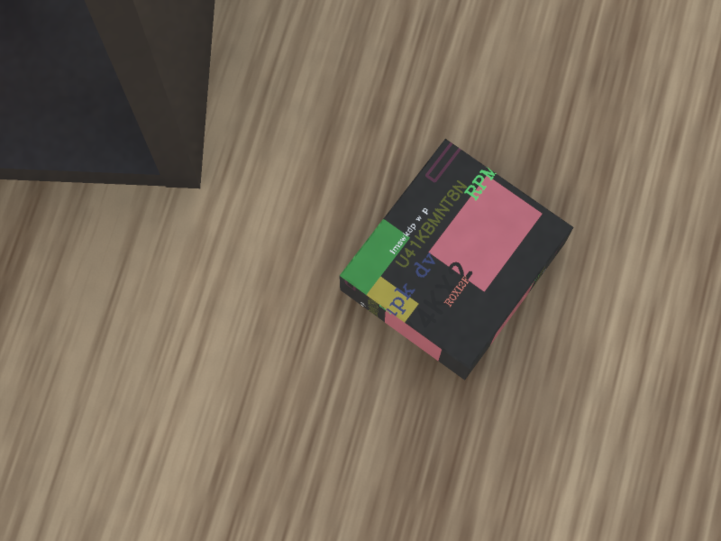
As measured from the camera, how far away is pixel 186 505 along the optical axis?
1.959 ft

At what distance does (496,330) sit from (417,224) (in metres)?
0.060

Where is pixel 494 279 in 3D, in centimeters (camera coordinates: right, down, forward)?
(6.0, 0.4, 59.5)

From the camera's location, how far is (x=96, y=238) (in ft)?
2.064

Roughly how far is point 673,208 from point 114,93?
27.0 cm

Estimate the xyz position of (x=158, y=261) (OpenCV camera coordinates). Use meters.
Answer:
(-0.095, -0.004, 0.626)

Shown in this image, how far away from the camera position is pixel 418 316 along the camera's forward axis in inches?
23.26

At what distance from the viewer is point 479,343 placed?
58.8 cm

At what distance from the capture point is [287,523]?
1.953 ft

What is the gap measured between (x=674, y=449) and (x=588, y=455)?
0.129ft

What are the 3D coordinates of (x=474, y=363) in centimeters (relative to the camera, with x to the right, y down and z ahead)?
(5.0, 4.1, 59.2)

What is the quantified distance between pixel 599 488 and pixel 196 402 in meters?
0.186

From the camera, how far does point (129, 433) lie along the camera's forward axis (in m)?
0.605

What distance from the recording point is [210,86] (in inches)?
25.55

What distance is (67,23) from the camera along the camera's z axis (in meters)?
0.639

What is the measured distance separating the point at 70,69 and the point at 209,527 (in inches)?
8.81

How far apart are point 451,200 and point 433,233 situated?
0.017m

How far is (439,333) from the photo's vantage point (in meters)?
0.589
